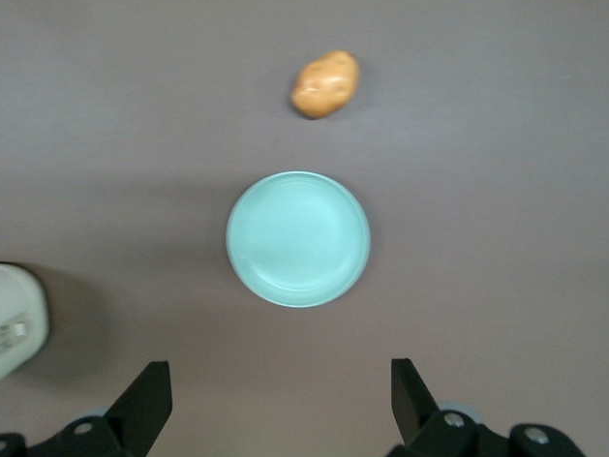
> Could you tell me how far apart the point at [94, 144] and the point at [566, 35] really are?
Best guess: 66.7 cm.
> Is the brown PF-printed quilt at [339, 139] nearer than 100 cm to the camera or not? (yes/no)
This photo doesn't show any brown PF-printed quilt.
